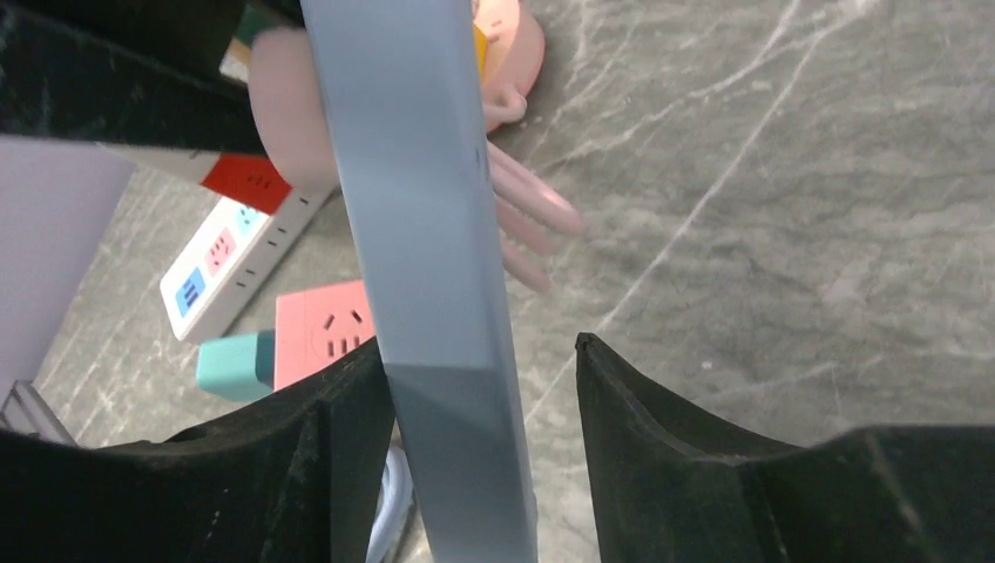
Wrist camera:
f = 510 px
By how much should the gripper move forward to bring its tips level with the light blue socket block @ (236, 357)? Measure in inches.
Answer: 2.0 inches.
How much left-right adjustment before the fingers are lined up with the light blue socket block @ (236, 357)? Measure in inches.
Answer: Left: 5.1 inches.
